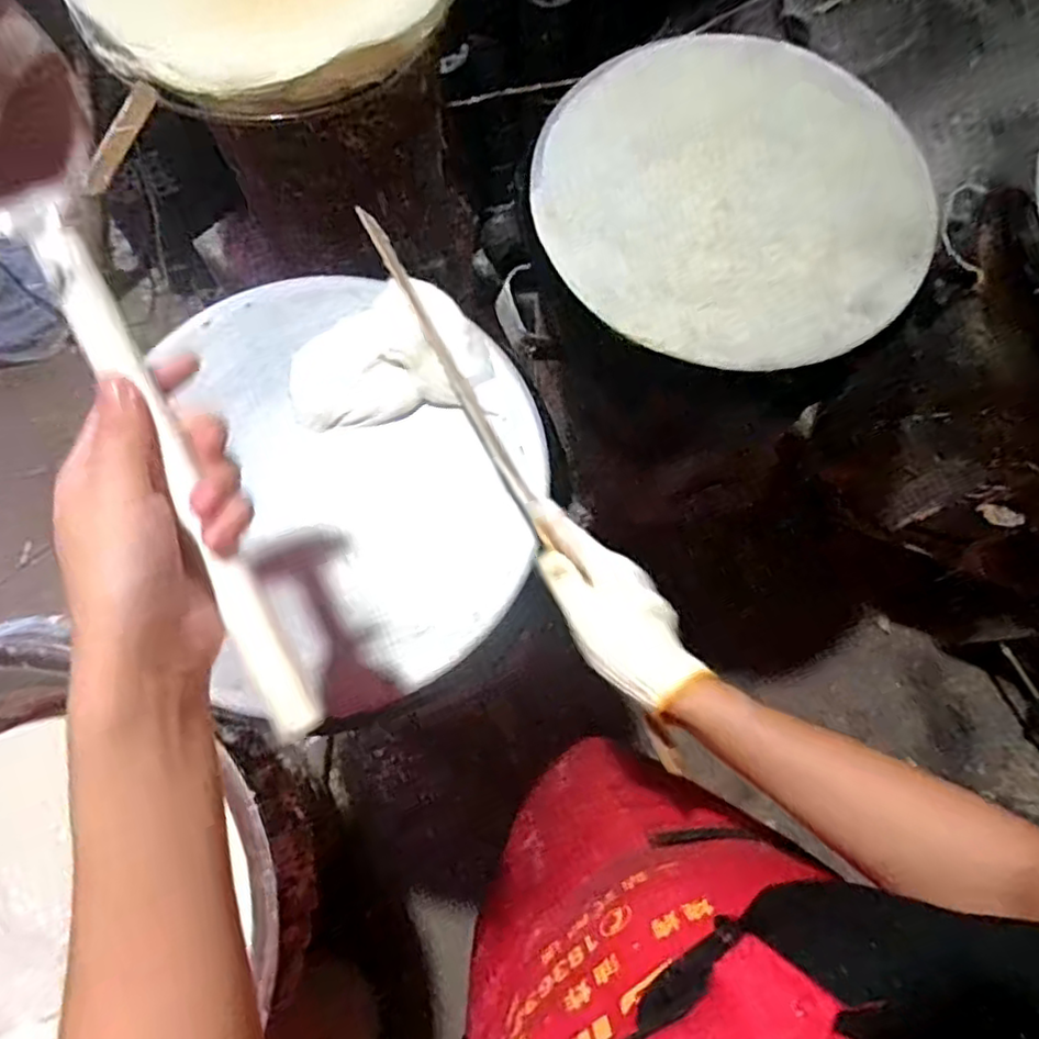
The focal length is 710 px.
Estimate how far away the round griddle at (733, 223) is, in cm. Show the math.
Edge pixels: (528, 202), (936, 202)
True size ≈ 38.0 cm
Size in the image = 936 - 528 = 408 px
Distance from the camera = focal length × true size / size in the image = 710 × 38.0 / 408 = 66.1 cm
